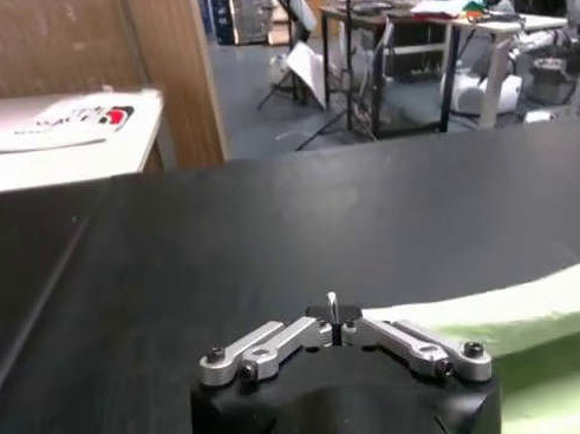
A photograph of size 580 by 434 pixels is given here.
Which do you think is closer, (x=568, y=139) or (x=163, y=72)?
(x=568, y=139)

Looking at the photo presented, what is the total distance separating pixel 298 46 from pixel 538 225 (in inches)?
123.08

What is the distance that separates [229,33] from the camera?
5908 mm

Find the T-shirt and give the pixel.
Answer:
(577, 319)

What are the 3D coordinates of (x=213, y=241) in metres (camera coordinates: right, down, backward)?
(-0.086, 0.027, -0.445)

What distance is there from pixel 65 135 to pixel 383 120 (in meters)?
2.476

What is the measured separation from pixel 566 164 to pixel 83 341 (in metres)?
0.621

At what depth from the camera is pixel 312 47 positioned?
13.371 ft

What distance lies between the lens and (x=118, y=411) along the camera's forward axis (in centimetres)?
28.0

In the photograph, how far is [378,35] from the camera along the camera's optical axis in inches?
83.73

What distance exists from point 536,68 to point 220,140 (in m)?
2.879

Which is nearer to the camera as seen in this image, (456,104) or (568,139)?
(568,139)

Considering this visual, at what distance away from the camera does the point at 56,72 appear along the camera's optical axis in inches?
47.15

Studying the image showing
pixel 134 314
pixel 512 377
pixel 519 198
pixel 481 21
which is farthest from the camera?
pixel 481 21

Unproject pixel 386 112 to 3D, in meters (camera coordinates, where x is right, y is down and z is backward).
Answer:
(0.768, -0.824, -3.022)

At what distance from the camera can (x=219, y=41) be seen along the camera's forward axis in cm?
605.5

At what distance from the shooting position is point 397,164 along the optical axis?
0.560 metres

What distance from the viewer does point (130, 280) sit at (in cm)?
40.0
